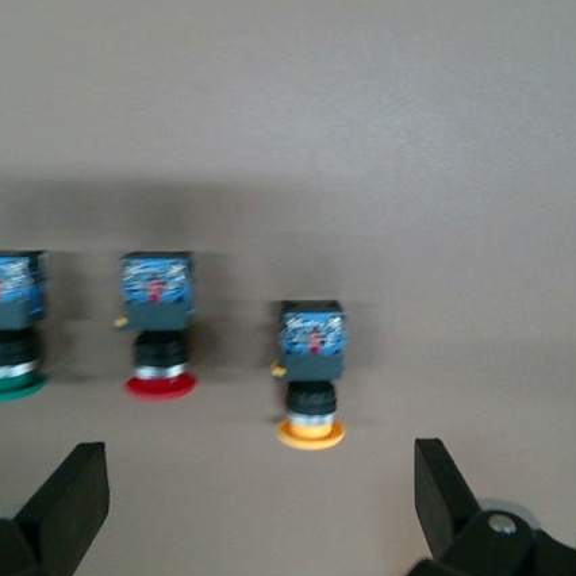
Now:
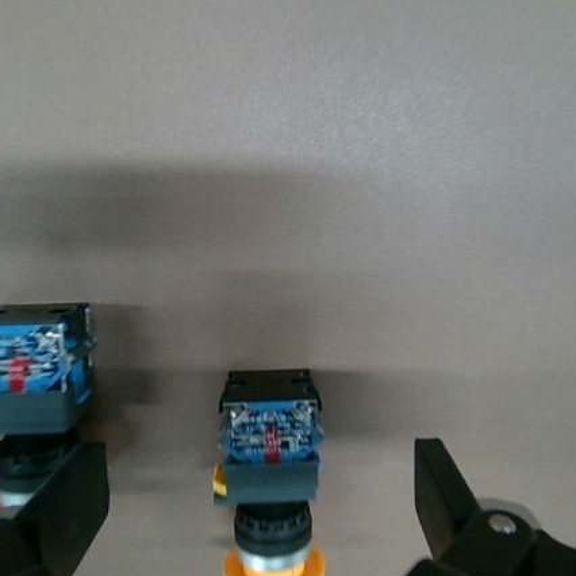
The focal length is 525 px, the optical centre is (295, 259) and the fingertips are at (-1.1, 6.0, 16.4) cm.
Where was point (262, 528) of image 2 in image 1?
[305, 397]
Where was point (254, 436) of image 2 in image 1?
[302, 336]
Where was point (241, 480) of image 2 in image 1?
[292, 365]
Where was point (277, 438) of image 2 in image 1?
[317, 338]
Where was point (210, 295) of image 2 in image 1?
[272, 247]
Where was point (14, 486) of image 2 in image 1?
[149, 362]
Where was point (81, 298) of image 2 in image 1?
[187, 248]
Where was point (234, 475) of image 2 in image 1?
[288, 362]
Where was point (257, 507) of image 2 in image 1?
[302, 383]
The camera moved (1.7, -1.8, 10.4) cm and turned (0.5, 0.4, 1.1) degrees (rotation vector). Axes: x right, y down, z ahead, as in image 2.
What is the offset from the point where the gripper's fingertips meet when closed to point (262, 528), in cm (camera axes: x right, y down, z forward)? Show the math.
Same point in image 1: (305, 397)
Lens distortion: small
With the camera's turn undone = (305, 397) rotated by (-0.5, -0.4, -1.1) degrees = (304, 402)
Disparity in y = 402 - 528 = -126 px
Pixels from centre = 402 - 259 = 143 px
Depth = (focal length × move down - pixels from centre × move ahead) / disparity = (525 × (-1.8) - 143 × 10.4) / (-126) = (-945 - 1487.2) / (-126) = -2432.2 / (-126) = 19.3 cm
Right of the camera = (x - centre x) × depth / focal length = (262 - 295) × 19.3 / 525 = -1.2 cm
Down from the camera = (y - centre y) × depth / focal length = (528 - 259) × 19.3 / 525 = 9.9 cm
Offset = (right, down, depth) - fingertips = (-1.2, 9.9, 19.3) - (-1.1, 6.0, 16.4) = (-0.1, 3.9, 2.9) cm
Between the fingers? no
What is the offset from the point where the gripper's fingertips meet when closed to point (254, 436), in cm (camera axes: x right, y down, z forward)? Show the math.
Same point in image 1: (302, 336)
Lens distortion: small
With the camera's turn undone = (302, 336) rotated by (-0.5, -0.4, -1.1) degrees = (300, 341)
Disparity in y = 341 - 436 = -95 px
Pixels from centre = 341 - 259 = 82 px
Depth = (focal length × move down - pixels from centre × move ahead) / disparity = (525 × (-1.8) - 82 × 10.4) / (-95) = (-945 - 852.8) / (-95) = -1797.8 / (-95) = 18.9 cm
Right of the camera = (x - centre x) × depth / focal length = (254 - 295) × 18.9 / 525 = -1.5 cm
Down from the camera = (y - centre y) × depth / focal length = (436 - 259) × 18.9 / 525 = 6.4 cm
Offset = (right, down, depth) - fingertips = (-1.5, 6.4, 18.9) - (-1.1, 6.0, 16.4) = (-0.4, 0.4, 2.5) cm
Between the fingers? no
